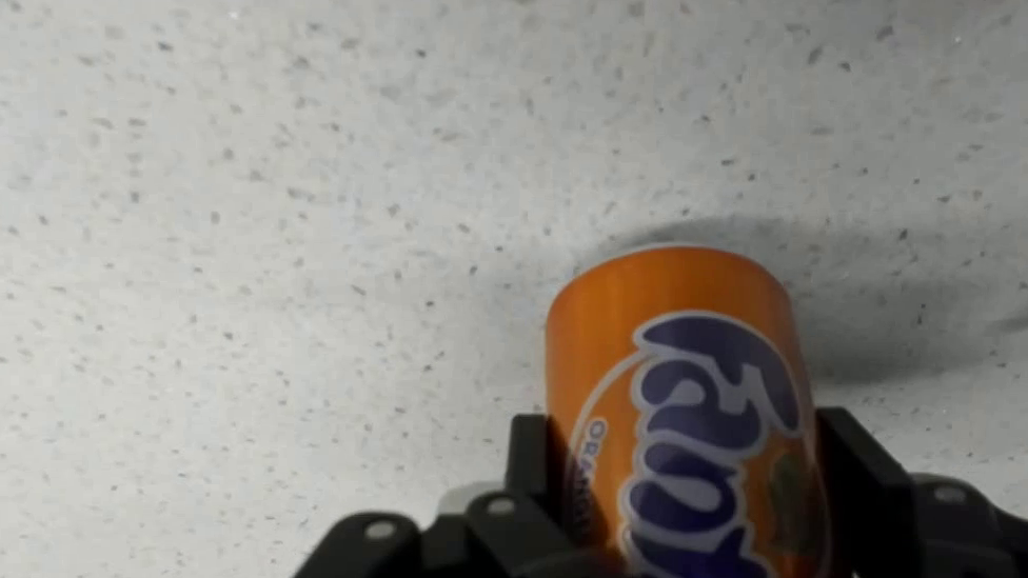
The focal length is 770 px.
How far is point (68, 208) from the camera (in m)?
0.170
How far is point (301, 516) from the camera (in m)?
0.258
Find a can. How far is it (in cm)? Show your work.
Position in the image: (672, 346)
Opposite edges: (562, 471), (815, 419)
Size in pixels = sqrt((815 - 562)^2 + (471 - 419)^2) = 258 px
True size ≈ 4.9 cm
Depth = focal length * true size / size in pixels = 770 * 4.9 / 258 = 14.6 cm
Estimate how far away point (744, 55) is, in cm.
14.4
